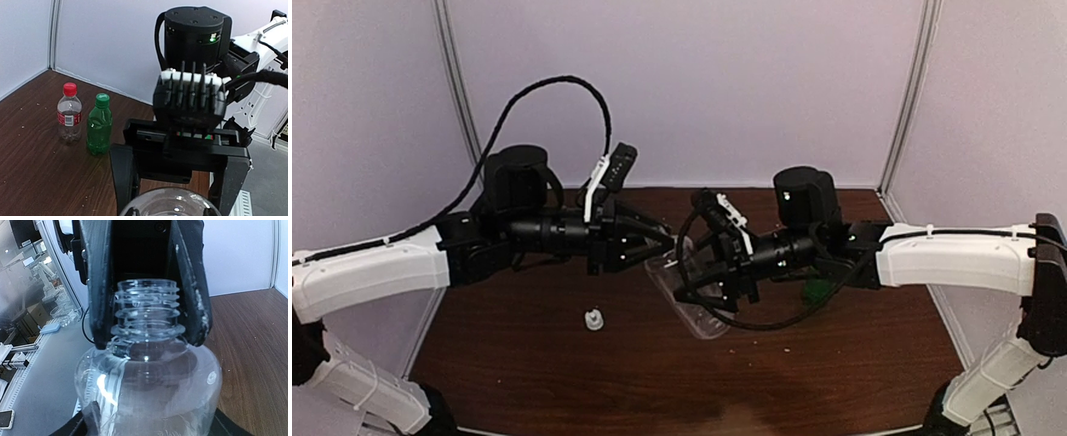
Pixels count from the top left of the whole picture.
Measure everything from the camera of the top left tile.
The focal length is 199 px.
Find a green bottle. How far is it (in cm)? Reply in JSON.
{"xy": [99, 132], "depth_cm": 43.3}
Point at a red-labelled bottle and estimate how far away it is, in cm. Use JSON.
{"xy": [68, 121], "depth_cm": 42.5}
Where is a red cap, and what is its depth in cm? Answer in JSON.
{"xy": [69, 89], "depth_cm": 39.3}
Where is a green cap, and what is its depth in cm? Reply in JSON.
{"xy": [102, 99], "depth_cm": 39.8}
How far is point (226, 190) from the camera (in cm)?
13.7
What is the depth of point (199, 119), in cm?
10.6
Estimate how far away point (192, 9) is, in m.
0.181
